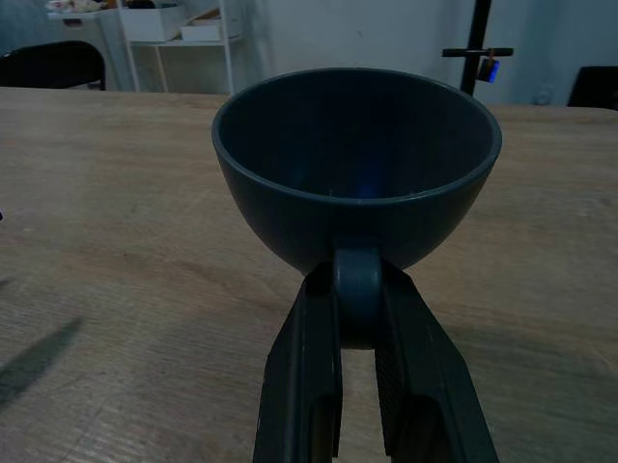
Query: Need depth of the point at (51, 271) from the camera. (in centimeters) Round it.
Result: 24cm
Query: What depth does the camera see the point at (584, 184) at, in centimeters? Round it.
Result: 30cm
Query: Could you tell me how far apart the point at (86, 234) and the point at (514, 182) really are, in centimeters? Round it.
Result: 32cm
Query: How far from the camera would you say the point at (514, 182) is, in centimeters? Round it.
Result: 31cm
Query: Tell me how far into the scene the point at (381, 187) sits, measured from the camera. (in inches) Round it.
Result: 7in
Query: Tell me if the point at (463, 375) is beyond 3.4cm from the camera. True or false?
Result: true
